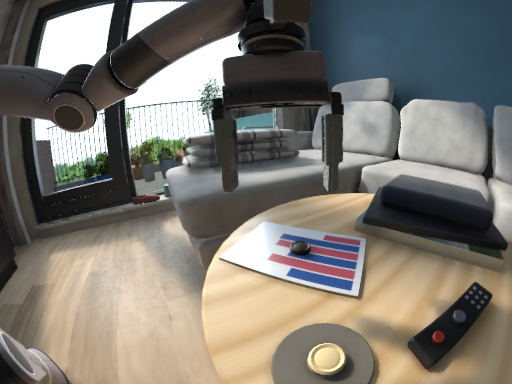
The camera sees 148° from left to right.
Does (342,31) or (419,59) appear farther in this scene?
(342,31)

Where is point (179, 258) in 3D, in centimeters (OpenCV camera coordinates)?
(-40.7, 35.4, 95.8)

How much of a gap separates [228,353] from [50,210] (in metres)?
2.10

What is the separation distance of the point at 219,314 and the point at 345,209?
0.36 m

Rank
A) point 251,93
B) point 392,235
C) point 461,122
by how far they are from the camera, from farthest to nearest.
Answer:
point 461,122 > point 392,235 > point 251,93

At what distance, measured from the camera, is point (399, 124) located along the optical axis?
3.677 feet

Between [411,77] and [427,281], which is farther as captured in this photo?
[411,77]

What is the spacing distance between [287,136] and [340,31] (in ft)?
5.29

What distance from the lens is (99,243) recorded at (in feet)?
3.50

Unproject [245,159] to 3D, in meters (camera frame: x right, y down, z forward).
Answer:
(-0.051, -0.158, 0.950)

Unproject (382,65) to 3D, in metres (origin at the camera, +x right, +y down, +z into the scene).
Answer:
(1.113, -1.113, 1.238)

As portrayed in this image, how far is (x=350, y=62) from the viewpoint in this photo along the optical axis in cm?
151.1

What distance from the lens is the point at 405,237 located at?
25.6 cm

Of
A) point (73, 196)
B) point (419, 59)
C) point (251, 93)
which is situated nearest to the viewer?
point (251, 93)

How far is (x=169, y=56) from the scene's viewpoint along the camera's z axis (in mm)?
167

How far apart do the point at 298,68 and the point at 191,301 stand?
803mm

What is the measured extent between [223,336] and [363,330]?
0.14 m

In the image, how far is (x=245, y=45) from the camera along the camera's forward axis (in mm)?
150

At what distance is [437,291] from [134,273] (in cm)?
110.5

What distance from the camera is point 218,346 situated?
14.2 cm

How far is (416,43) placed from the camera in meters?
0.88

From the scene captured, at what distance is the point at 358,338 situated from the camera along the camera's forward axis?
0.13 metres

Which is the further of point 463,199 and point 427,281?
point 463,199
